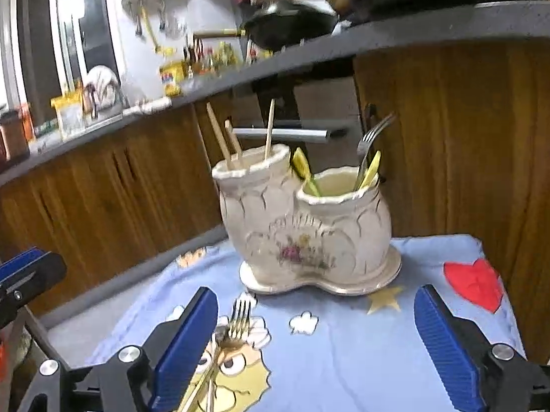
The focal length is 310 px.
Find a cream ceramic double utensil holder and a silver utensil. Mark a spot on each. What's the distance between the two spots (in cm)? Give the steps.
Cream ceramic double utensil holder: at (293, 238), depth ≈ 29.5 cm
Silver utensil: at (368, 138), depth ≈ 30.5 cm
Difference in the image plane ≈ 12.5 cm
Depth difference = 30.5 - 29.5 = 1.0 cm
Distance = √(difference in the image plane² + depth difference²) = √(12.5² + 1.0²) = 12.5 cm
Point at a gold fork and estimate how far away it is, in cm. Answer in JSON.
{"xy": [237, 330], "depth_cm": 30.0}
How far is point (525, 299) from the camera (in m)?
0.402
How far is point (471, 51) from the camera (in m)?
0.330
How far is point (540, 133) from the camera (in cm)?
30.2
